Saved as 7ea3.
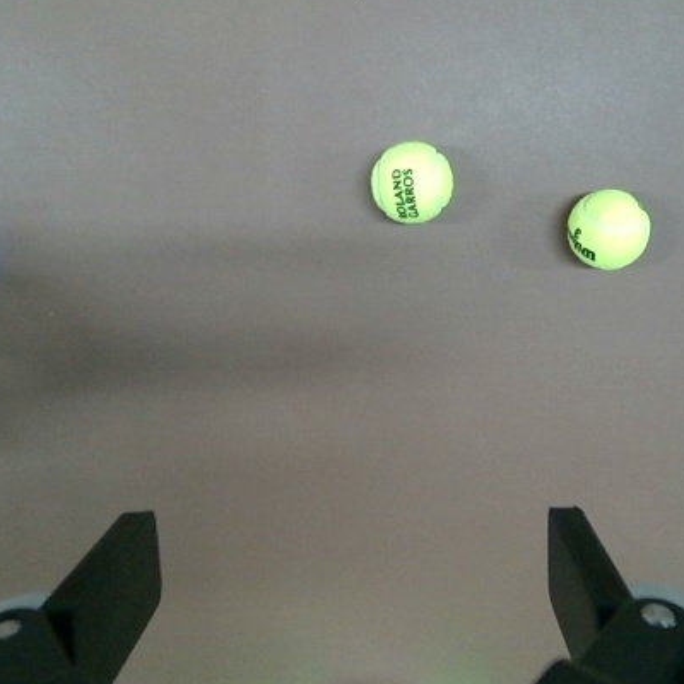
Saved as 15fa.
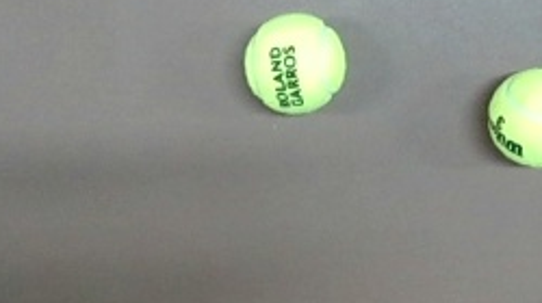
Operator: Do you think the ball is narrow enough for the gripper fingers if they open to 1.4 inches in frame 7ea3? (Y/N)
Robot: N
